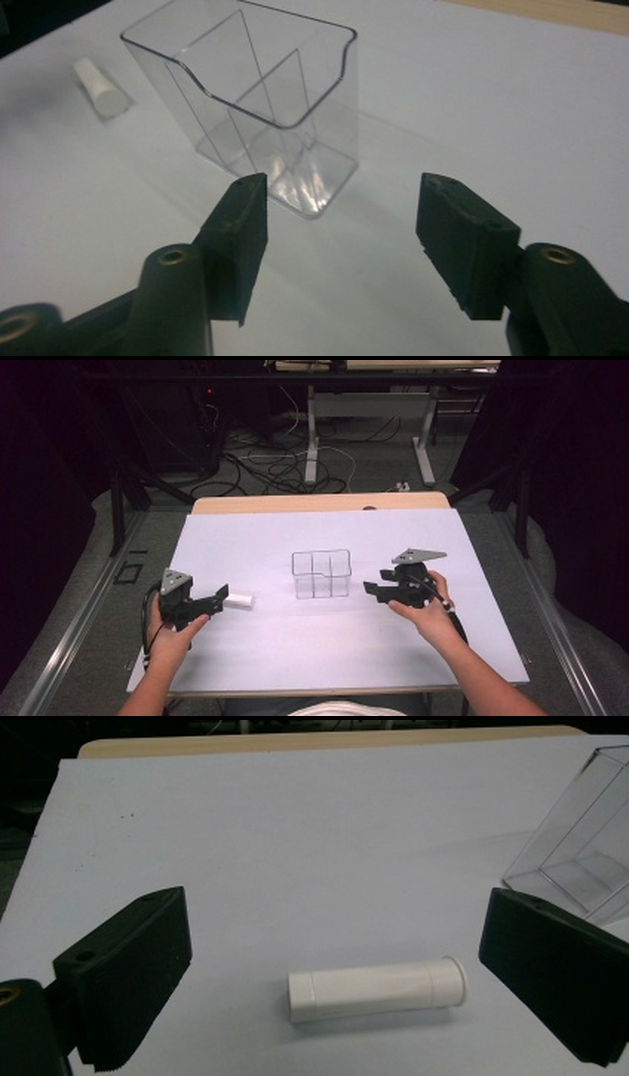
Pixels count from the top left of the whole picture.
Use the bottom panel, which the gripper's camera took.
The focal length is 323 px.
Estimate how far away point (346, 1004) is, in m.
0.155
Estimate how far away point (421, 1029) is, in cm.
16.9
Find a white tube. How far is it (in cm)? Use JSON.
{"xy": [375, 987], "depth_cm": 15.8}
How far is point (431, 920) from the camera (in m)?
0.220
